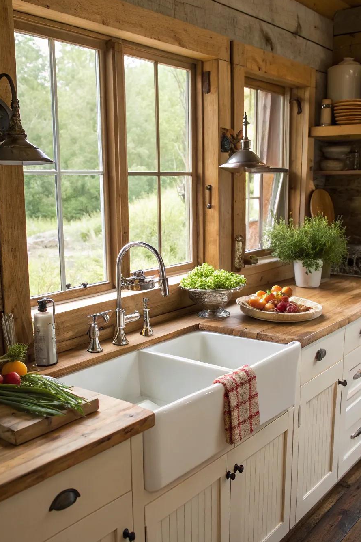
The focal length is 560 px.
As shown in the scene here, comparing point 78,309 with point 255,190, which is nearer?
point 78,309

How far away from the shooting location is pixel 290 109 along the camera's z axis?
3534 mm

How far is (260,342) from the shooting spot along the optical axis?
7.59ft

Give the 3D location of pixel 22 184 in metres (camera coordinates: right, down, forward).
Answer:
(-0.51, -0.28, 1.84)

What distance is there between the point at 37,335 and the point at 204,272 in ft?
3.14

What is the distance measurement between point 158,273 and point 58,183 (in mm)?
694

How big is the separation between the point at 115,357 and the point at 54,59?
3.67ft

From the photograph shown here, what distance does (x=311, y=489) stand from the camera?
2492mm

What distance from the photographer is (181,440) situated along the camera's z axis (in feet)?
5.27

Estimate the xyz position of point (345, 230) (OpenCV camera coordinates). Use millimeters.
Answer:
(1125, -276, 3816)

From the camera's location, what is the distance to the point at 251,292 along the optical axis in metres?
3.14

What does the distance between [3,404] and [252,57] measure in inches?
86.6

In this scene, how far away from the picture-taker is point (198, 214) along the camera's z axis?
9.29ft

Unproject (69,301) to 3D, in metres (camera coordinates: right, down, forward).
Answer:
(-0.44, 0.12, 2.21)

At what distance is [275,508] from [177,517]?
0.70 m

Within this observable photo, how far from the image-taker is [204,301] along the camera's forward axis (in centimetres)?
254

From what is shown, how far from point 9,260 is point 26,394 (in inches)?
20.1

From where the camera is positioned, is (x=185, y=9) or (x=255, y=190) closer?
(x=185, y=9)

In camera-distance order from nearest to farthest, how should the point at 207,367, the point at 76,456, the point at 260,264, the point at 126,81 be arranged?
the point at 76,456
the point at 207,367
the point at 126,81
the point at 260,264

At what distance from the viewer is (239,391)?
1786 millimetres

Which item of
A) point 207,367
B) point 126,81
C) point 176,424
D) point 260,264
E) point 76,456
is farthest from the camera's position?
point 260,264

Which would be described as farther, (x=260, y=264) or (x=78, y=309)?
(x=260, y=264)

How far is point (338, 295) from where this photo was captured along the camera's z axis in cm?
303
